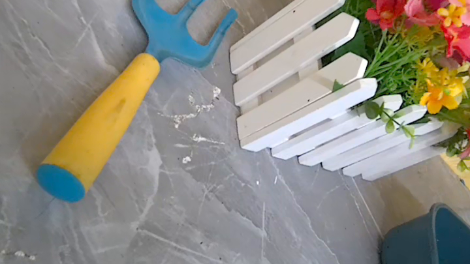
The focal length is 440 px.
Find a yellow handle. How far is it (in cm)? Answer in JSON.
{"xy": [69, 170], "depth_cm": 20.9}
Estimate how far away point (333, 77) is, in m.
0.294
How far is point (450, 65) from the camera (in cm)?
29.7
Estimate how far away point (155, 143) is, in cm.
28.3
